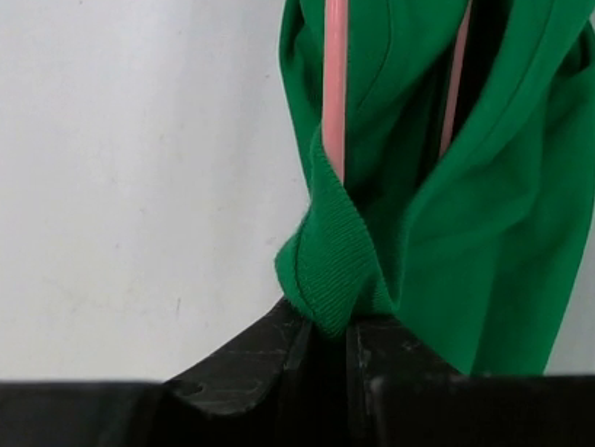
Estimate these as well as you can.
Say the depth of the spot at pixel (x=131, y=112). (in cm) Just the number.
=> 39.5
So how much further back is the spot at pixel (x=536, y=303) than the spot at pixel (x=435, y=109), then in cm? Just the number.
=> 4.5
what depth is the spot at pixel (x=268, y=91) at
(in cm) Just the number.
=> 33.8
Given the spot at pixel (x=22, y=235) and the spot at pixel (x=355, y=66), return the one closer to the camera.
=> spot at pixel (x=355, y=66)
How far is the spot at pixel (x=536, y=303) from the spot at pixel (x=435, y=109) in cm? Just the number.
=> 10.6
